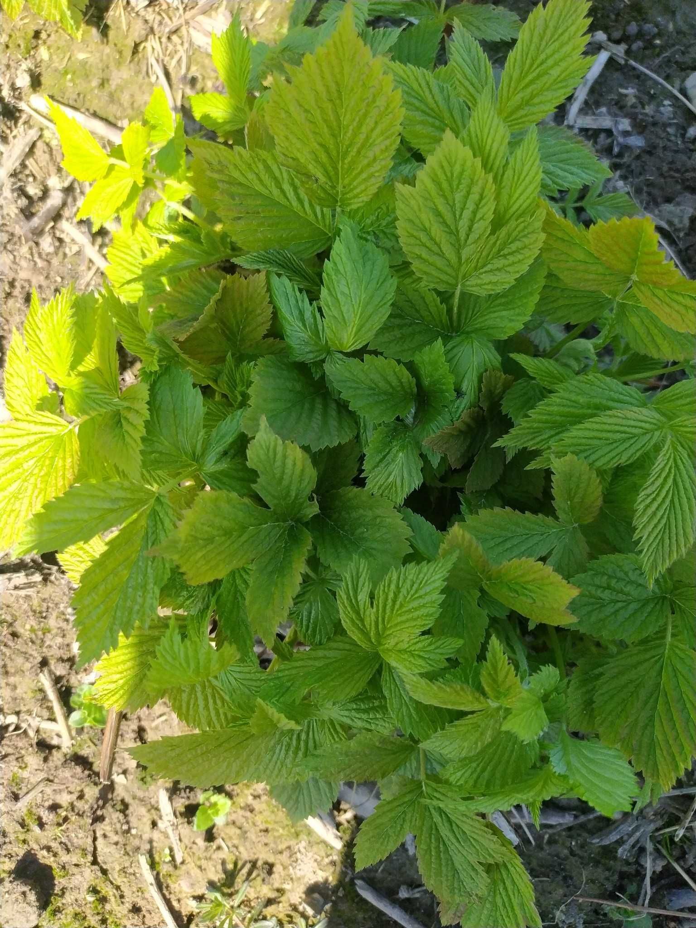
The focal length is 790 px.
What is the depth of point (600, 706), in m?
0.32
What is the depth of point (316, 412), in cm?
32.3
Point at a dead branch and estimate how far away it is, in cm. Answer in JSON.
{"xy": [56, 706], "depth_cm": 46.6}
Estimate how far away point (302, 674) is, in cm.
31.0
